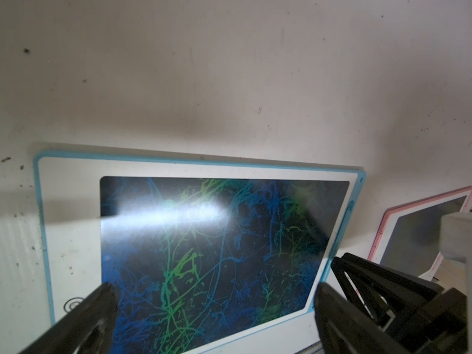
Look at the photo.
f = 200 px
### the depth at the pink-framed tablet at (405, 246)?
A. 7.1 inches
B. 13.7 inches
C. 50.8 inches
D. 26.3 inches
B

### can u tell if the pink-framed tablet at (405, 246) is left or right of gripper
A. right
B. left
A

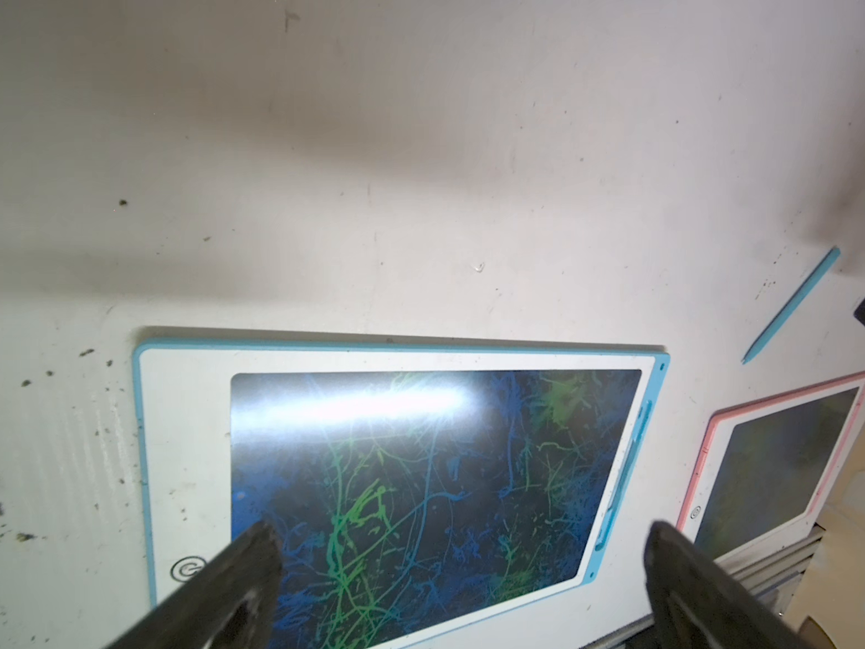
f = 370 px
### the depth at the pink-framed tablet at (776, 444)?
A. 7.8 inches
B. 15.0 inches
B

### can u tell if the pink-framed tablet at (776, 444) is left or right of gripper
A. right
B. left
A

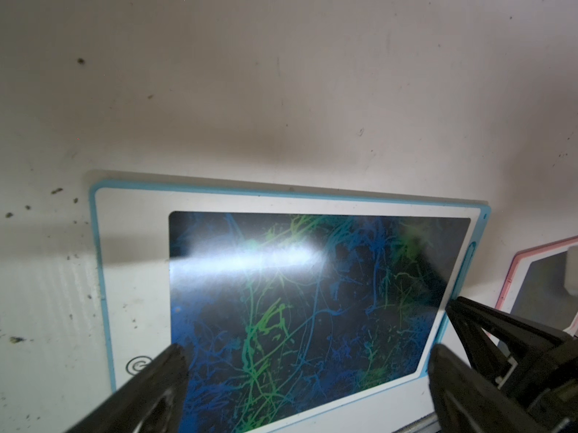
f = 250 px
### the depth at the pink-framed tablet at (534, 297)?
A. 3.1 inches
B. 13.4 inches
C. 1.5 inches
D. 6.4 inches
B

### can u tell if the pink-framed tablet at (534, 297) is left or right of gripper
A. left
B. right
B

